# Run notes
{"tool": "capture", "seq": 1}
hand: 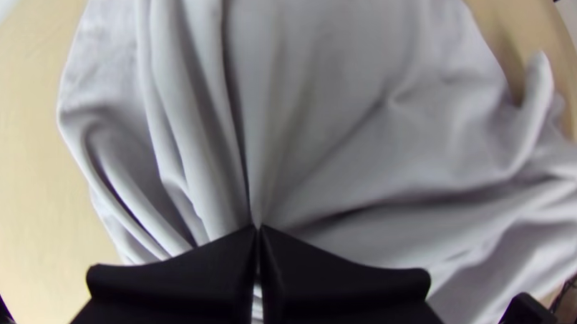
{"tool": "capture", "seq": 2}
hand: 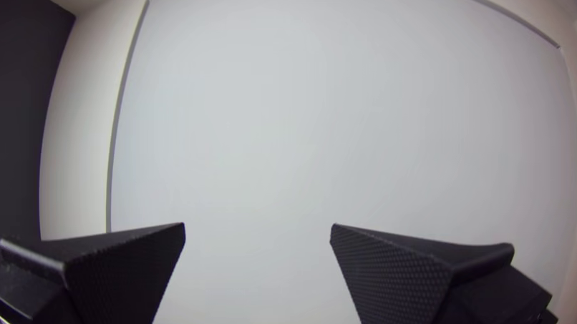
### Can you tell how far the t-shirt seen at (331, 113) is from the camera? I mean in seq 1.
I'd estimate 129mm.

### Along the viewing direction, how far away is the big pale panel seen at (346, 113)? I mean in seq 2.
About 540mm.

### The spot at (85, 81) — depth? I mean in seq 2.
Depth: 661mm.

